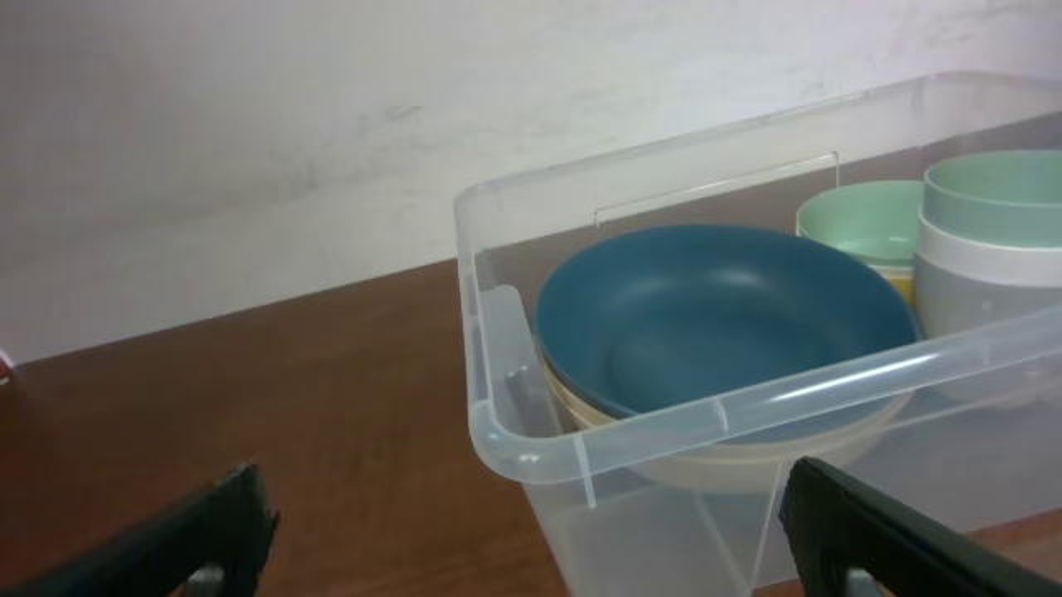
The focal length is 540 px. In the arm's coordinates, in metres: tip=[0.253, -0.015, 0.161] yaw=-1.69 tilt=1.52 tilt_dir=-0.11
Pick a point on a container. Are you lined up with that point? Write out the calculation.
Container: pixel (647, 538)
Going straight down, the gripper lands: below the picture
Gap right in the picture ≈ 0.024 m
Gap up in the picture ≈ 0.073 m
Picture right, in the arm's axes = (cos(yaw), sin(yaw)) = (cos(-1.69), sin(-1.69)) = (-0.119, -0.993)
Picture up, in the arm's axes = (-sin(yaw), cos(yaw)) = (0.993, -0.119)
Move = gap right × picture right + gap up × picture up = 0.024 × (-0.119, -0.993) + 0.073 × (0.993, -0.119) = (0.070, -0.033) m
Goal = tip + move = (0.253, -0.015) + (0.070, -0.033) = (0.323, -0.048) m
Length of the move = √(0.070² + (-0.033)²) = 0.077 m
Lined up (within 0.02 m)? 0.077 ≥ 0.02, so no
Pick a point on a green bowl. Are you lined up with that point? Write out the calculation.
Green bowl: pixel (860, 218)
Going straight down, the gripper lands: below the picture
Gap right in the picture ≈ 0.235 m
Gap up in the picture ≈ 0.326 m
Picture right, in the arm's axes = (cos(yaw), sin(yaw)) = (cos(-1.69), sin(-1.69)) = (-0.119, -0.993)
Picture up, in the arm's axes = (-sin(yaw), cos(yaw)) = (0.993, -0.119)
Move = gap right × picture right + gap up × picture up = 0.235 × (-0.119, -0.993) + 0.326 × (0.993, -0.119) = (0.296, -0.272) m
Goal = tip + move = (0.253, -0.015) + (0.296, -0.272) = (0.549, -0.287) m
Length of the move = √(0.296² + (-0.272)²) = 0.402 m
Lined up (within 0.02 m)? 0.402 ≥ 0.02, so no
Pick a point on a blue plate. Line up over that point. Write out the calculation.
Blue plate: pixel (691, 312)
Going straight down, the gripper lands: below the picture
Gap right in the picture ≈ 0.086 m
Gap up in the picture ≈ 0.257 m
Picture right, in the arm's axes = (cos(yaw), sin(yaw)) = (cos(-1.69), sin(-1.69)) = (-0.119, -0.993)
Picture up, in the arm's axes = (-sin(yaw), cos(yaw)) = (0.993, -0.119)
Move = gap right × picture right + gap up × picture up = 0.086 × (-0.119, -0.993) + 0.257 × (0.993, -0.119) = (0.245, -0.116) m
Goal = tip + move = (0.253, -0.015) + (0.245, -0.116) = (0.498, -0.131) m
Length of the move = √(0.245² + (-0.116)²) = 0.271 m
Lined up already (within 0.02 m)? 0.271 ≥ 0.02, so no
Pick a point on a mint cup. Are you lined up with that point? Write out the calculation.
Mint cup: pixel (986, 183)
Going straight down, the gripper lands: below the picture
Gap right in the picture ≈ 0.228 m
Gap up in the picture ≈ 0.204 m
Picture right, in the arm's axes = (cos(yaw), sin(yaw)) = (cos(-1.69), sin(-1.69)) = (-0.119, -0.993)
Picture up, in the arm's axes = (-sin(yaw), cos(yaw)) = (0.993, -0.119)
Move = gap right × picture right + gap up × picture up = 0.228 × (-0.119, -0.993) + 0.204 × (0.993, -0.119) = (0.175, -0.251) m
Goal = tip + move = (0.253, -0.015) + (0.175, -0.251) = (0.428, -0.266) m
Length of the move = √(0.175² + (-0.251)²) = 0.306 m
Lined up (within 0.02 m)? 0.306 ≥ 0.02, so no
